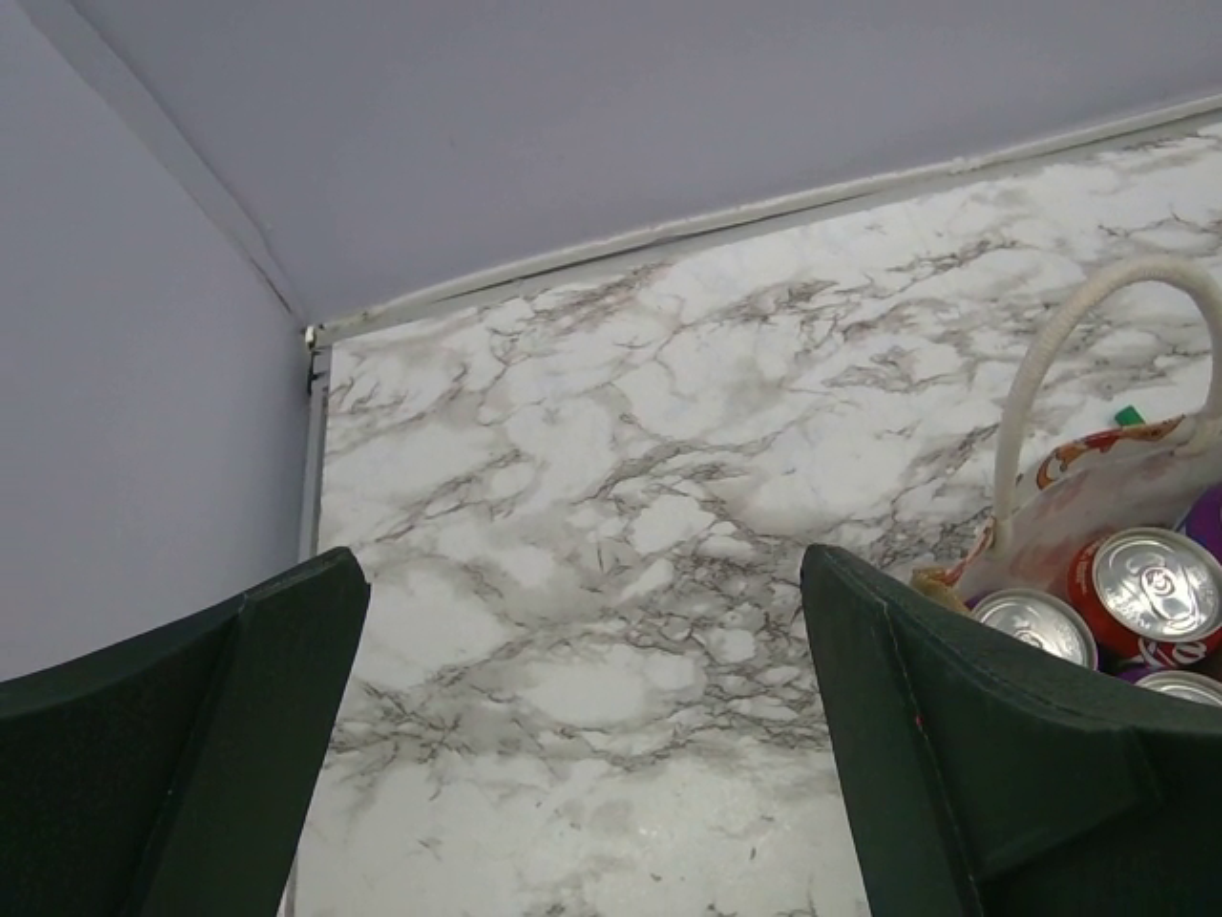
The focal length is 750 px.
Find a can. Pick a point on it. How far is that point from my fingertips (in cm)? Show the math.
Where the fingertips would meet: at (581, 561), depth ≈ 14.9 cm
Can: at (1142, 583), depth ≈ 33.1 cm
Forward = object depth - fingertip depth = 33.1 - 14.9 = 18.2 cm
Right of the fingertips ≈ 24.2 cm
Down from the fingertips ≈ 3.3 cm
Distance = sqrt(forward^2 + right^2 + down^2) = sqrt(18.2^2 + 24.2^2 + 3.3^2) = 30.5 cm
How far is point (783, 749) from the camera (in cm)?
43.4
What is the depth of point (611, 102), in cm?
57.3
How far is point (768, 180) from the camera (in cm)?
64.8
